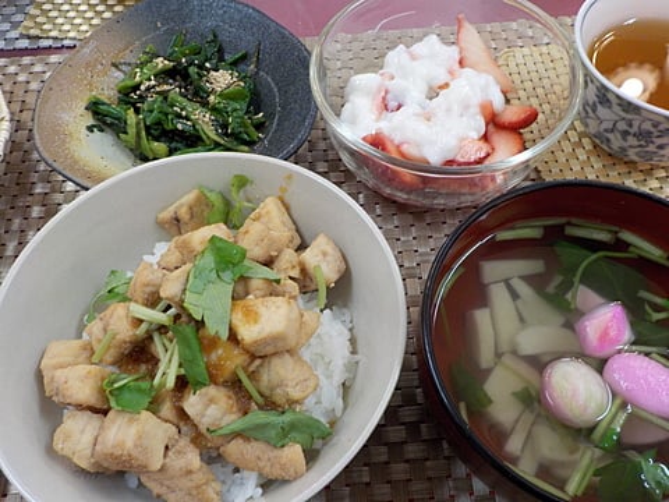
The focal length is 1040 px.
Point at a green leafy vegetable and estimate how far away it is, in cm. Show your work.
Pixel: (278, 428)
Edges: (209, 431), (331, 430)
Span in the image = √((331 − 209)² + (431 − 430)²) = 122 px
Real span ≈ 4.2 cm
Distance from the camera = focal length × real span / span in the image = 1040 × 4.2 / 122 = 35.8 cm
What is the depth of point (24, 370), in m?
0.37
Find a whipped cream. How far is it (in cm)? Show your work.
Pixel: (421, 101)
Edges: (344, 103), (503, 99)
Span in the image = √((503 − 344)² + (103 − 99)²) = 159 px
Real span ≈ 6.9 cm
Distance from the camera = focal length × real span / span in the image = 1040 × 6.9 / 159 = 45.1 cm
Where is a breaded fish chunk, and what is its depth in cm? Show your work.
Pixel: (133, 441)
Edges: (95, 445), (177, 435)
Span in the image = √((177 − 95)² + (445 − 435)²) = 83 px
Real span ≈ 2.7 cm
Distance from the camera = focal length × real span / span in the image = 1040 × 2.7 / 83 = 33.8 cm
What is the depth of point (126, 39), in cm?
50.0
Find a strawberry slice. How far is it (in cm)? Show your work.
Pixel: (478, 53)
Edges: (457, 16), (508, 92)
Span in the image = √((508 − 457)² + (92 − 16)²) = 92 px
Real span ≈ 4.2 cm
Distance from the camera = focal length × real span / span in the image = 1040 × 4.2 / 92 = 47.5 cm
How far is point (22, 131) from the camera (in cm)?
48.7
